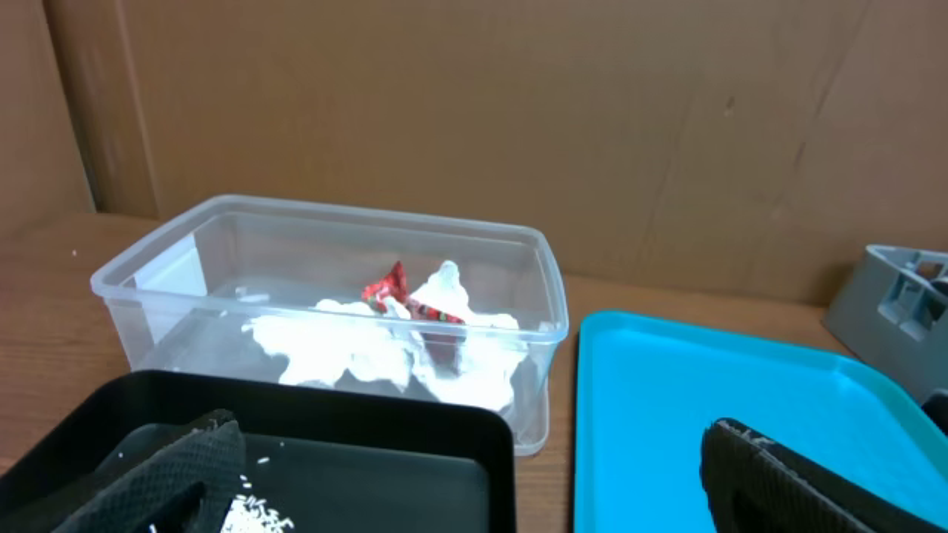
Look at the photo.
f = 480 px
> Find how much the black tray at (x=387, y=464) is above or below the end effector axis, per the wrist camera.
down by 7.6 inches
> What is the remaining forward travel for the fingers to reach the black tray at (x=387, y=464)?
6.5 inches
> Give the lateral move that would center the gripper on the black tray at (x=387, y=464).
left by 2.4 inches
